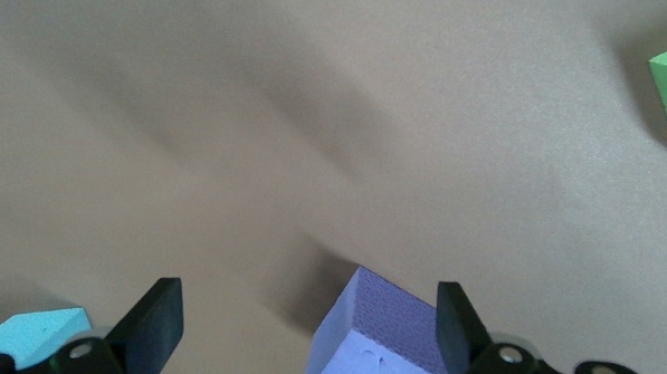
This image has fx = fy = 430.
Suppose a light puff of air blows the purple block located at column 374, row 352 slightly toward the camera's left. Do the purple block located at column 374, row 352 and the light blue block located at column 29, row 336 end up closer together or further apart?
closer together
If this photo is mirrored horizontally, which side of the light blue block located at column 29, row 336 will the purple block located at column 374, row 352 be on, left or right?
left
